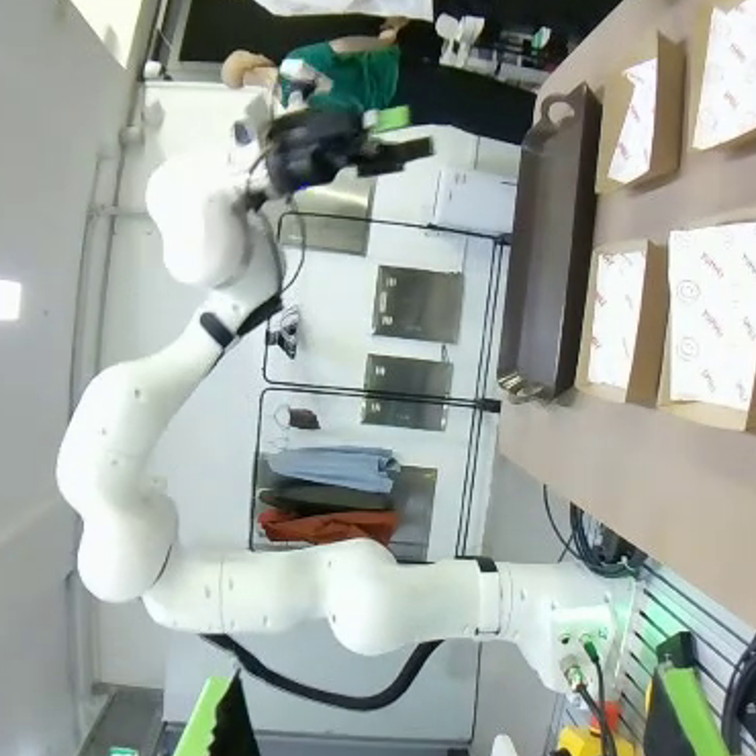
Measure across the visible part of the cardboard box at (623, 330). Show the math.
Real size ≈ 15.0 cm
Opposite edges: (615, 401), (635, 241)
Size in pixels = √((635 − 615)² + (401 − 241)²) = 161 px
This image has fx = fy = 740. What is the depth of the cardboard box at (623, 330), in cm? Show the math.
Depth = focal length × real size ÷ size in pixels = 740 × 15.0 ÷ 161 = 68.9 cm
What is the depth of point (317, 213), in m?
4.105
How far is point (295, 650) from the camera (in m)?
4.231
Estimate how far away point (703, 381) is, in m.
0.520
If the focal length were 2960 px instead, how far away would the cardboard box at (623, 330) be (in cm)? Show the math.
Depth = focal length × real size ÷ size in pixels = 2960 × 15.0 ÷ 161 = 275.8 cm
